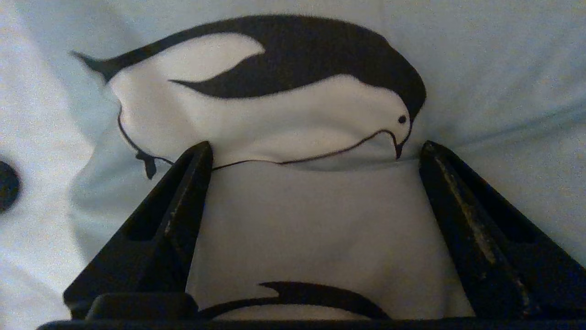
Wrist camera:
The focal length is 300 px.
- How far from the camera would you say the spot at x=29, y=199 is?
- The z-distance from the camera to the spot at x=29, y=199 is 27.8 cm.
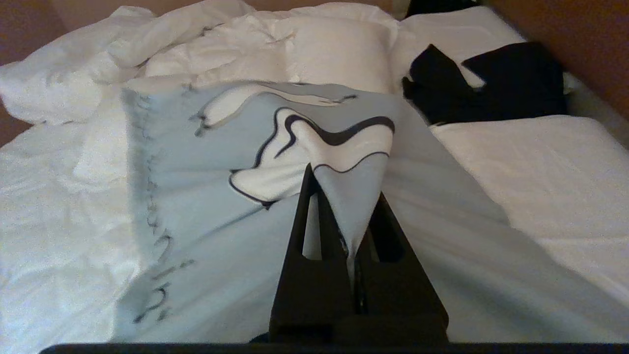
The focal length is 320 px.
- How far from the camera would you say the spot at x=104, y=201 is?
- The z-distance from the camera to the spot at x=104, y=201 is 92.3 cm.
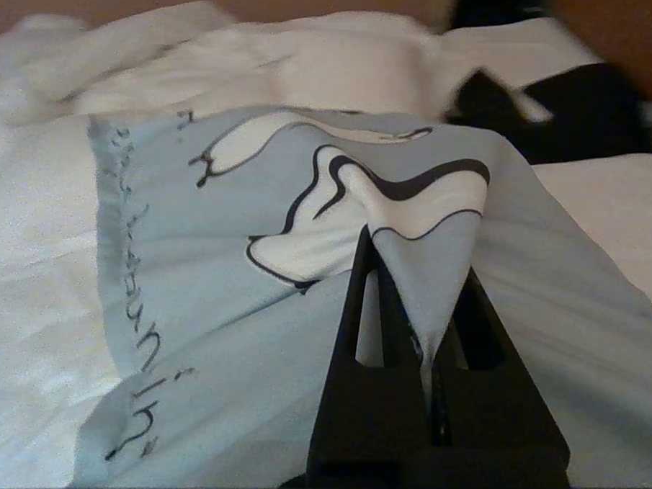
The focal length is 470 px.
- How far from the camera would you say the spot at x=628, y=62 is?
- The z-distance from the camera to the spot at x=628, y=62 is 105.7 cm.
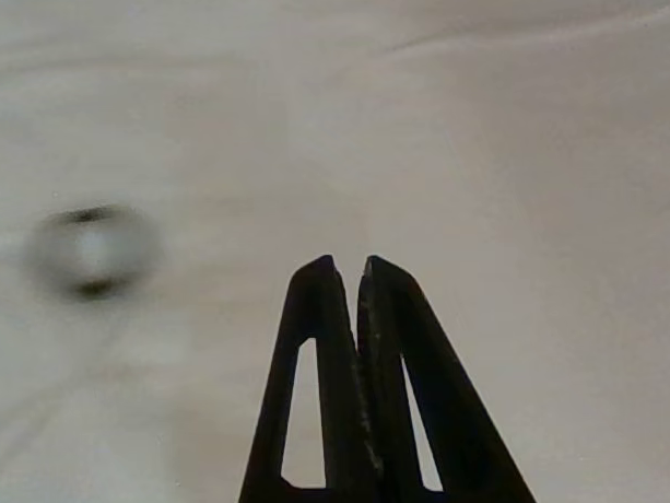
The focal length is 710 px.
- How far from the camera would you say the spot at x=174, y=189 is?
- The z-distance from the camera to the spot at x=174, y=189 is 47.5 cm.
